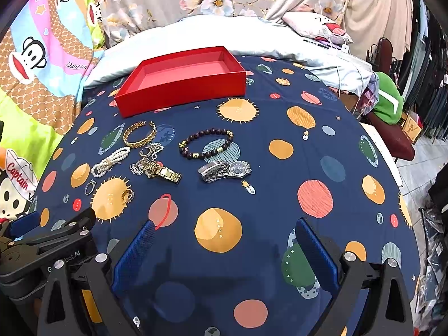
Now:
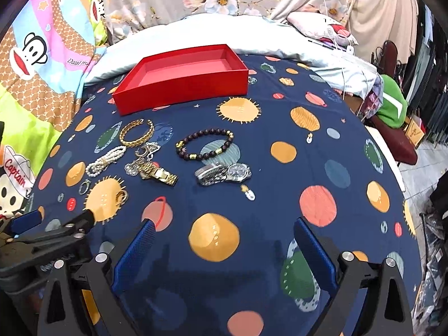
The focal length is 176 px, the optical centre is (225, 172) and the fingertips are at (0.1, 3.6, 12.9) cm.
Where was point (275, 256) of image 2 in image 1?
[276, 246]
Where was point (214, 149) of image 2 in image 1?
[215, 148]
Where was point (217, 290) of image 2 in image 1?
[222, 280]
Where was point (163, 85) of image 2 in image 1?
[164, 88]
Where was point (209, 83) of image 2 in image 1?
[208, 85]
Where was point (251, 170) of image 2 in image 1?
[251, 167]
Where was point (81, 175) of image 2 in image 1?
[86, 176]
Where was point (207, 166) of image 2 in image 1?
[209, 164]
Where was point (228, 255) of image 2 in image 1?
[231, 246]
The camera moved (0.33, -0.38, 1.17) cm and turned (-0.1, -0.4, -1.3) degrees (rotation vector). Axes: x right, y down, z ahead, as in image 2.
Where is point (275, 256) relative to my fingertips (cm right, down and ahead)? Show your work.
In image 1: (276, 246)
Lens distortion: too large to triangulate
Depth by eye ≈ 14.2 cm
Right of the camera ≈ 4.6 cm
Down from the camera ≈ 7.6 cm
From the fingertips = (right, down, depth) - fingertips = (4.6, 7.6, 14.2) - (0.1, 3.6, 12.9) = (4.5, 4.0, 1.3) cm
Between the fingers? no
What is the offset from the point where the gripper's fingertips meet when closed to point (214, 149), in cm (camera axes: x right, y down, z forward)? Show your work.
In image 1: (215, 148)
Lens distortion: small
Corrected for the turn = (215, 148) rotated by (0.1, 0.4, 1.3) degrees = (217, 147)
Parallax in x = 217 - 214 = 3 px, too small to triangulate
Depth by eye ≈ 22.1 cm
Right of the camera = (x - centre x) * depth / focal length = (214 - 225) * 22.1 / 176 = -1.4 cm
Down from the camera = (y - centre y) * depth / focal length = (149 - 172) * 22.1 / 176 = -2.9 cm
From the fingertips = (right, down, depth) - fingertips = (-1.4, -2.9, 22.1) - (0.1, 3.6, 12.9) = (-1.5, -6.5, 9.2) cm
Between the fingers? no
